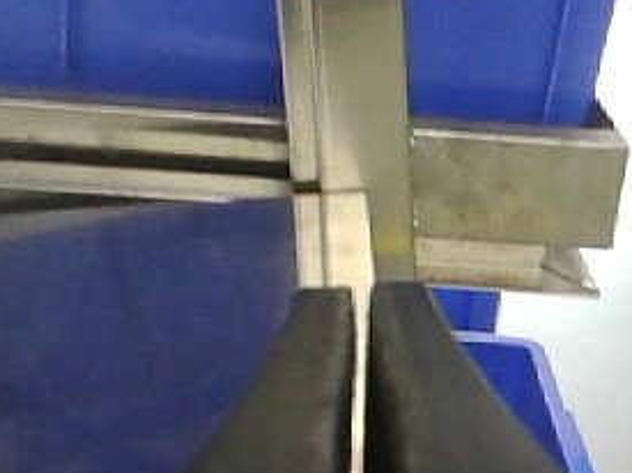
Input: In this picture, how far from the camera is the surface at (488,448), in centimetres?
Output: about 8.8 centimetres
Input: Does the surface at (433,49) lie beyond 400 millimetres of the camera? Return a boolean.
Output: true
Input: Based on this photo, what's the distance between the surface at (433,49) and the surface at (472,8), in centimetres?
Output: about 3.4 centimetres
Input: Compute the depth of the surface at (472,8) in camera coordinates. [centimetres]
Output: about 66.3 centimetres
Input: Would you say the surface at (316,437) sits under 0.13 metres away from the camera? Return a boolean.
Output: true
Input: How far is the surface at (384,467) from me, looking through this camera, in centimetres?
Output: about 9.4 centimetres
